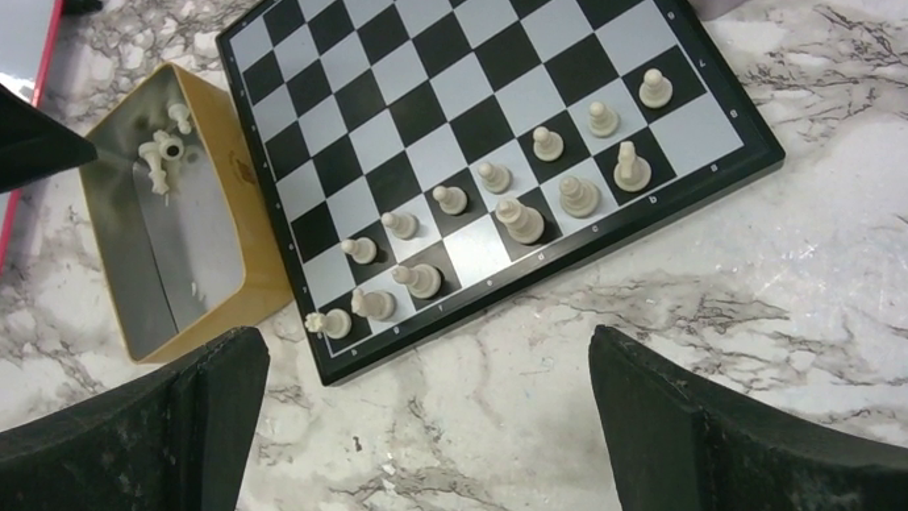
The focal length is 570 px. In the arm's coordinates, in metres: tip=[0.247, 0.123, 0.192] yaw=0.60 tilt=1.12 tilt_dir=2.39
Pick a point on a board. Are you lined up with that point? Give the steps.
Board: pixel (420, 50)
Spot straight below the gripper: (575, 359)
Error right in the image: about -0.079 m
Error up in the image: about 0.191 m
Image right, in the arm's axes = (cos(yaw), sin(yaw)) = (cos(0.60), sin(0.60)) = (0.825, 0.565)
Image up, in the arm's axes = (-sin(yaw), cos(yaw)) = (-0.565, 0.825)
Move = error right * image right + error up * image up = -0.079 * (0.825, 0.565) + 0.191 * (-0.565, 0.825) = (-0.173, 0.113) m
Target = tip + move = (0.247, 0.123) + (-0.173, 0.113) = (0.074, 0.236) m
Distance to move = sqrt((-0.173)^2 + 0.113^2) = 0.207 m
Lined up (within 0.02 m)? 0.207 >= 0.02, so no
